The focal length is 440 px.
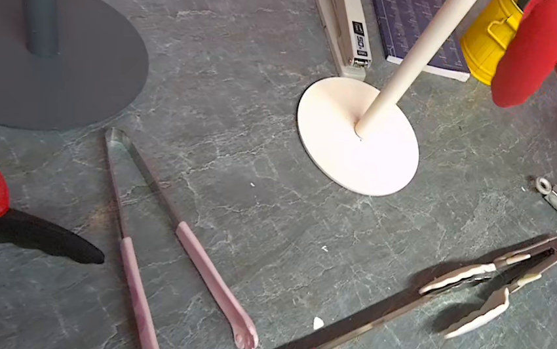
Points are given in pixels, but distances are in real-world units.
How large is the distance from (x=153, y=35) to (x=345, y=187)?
21.7 centimetres

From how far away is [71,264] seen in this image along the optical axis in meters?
0.336

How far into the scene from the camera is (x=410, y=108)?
511 millimetres

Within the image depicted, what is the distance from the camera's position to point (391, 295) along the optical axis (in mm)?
384

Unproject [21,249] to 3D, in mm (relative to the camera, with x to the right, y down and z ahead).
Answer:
(-148, 42, 334)

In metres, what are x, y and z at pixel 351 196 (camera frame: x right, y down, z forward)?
(0.072, 0.020, 0.424)

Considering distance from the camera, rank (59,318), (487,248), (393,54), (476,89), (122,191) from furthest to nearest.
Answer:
(476,89) → (393,54) → (487,248) → (122,191) → (59,318)

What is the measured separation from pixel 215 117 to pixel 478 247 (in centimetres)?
29.0

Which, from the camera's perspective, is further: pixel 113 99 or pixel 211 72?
pixel 211 72

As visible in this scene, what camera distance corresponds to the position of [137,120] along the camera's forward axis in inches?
15.80

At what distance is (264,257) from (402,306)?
4.95 inches

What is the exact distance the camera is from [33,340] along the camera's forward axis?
1.020 feet

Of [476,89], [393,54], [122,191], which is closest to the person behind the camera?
[122,191]

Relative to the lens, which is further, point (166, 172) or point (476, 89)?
point (476, 89)

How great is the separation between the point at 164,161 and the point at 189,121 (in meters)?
0.043

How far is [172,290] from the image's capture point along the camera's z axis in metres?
0.343

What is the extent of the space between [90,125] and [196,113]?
0.076 m

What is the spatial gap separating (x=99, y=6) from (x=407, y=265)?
0.347 meters

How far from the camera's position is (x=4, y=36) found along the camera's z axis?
402 mm

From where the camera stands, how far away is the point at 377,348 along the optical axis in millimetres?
357

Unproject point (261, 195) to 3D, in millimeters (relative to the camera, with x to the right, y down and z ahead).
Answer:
(-10, 17, 398)

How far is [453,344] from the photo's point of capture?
37.5cm

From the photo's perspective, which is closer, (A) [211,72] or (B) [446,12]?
(B) [446,12]
